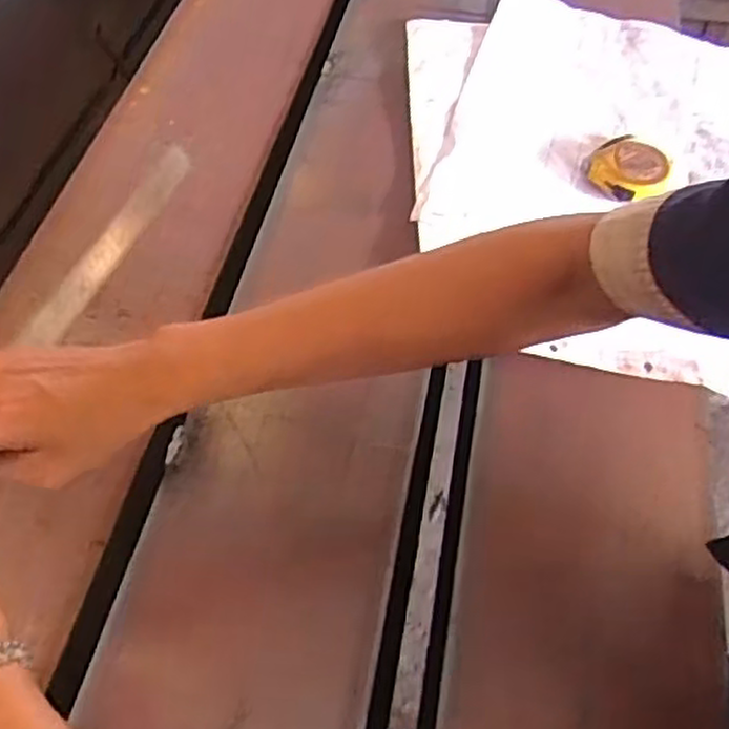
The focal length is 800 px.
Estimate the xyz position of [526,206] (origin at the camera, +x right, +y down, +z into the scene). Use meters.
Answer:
(0.156, -0.153, 0.775)

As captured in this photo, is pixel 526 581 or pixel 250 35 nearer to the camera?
pixel 526 581

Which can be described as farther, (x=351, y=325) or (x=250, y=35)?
(x=250, y=35)

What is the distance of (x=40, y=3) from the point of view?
5.160ft

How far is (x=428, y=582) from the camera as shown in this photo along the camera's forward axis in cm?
150.8

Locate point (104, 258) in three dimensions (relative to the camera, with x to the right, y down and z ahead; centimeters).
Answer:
(-17.9, -7.3, 54.4)

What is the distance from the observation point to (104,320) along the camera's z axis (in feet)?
2.286

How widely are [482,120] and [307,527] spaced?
18.55 inches

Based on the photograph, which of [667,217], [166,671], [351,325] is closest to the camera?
[667,217]

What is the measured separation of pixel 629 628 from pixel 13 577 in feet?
1.468

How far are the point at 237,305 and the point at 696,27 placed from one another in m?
1.503

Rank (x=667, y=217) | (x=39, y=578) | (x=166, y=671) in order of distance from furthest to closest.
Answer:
(x=39, y=578), (x=166, y=671), (x=667, y=217)

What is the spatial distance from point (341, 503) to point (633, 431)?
0.233 m

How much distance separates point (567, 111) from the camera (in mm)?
847

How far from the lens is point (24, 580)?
0.600 meters

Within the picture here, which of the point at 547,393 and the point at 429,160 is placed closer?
the point at 547,393

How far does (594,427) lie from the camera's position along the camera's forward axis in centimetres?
63.2

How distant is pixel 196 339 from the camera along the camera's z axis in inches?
17.62

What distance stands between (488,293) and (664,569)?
0.886 feet

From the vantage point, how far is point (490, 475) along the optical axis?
612mm

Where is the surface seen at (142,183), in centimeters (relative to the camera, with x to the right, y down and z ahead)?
(-23.6, -19.3, 83.9)

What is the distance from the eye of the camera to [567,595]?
571 millimetres

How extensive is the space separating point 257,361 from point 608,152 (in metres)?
0.486
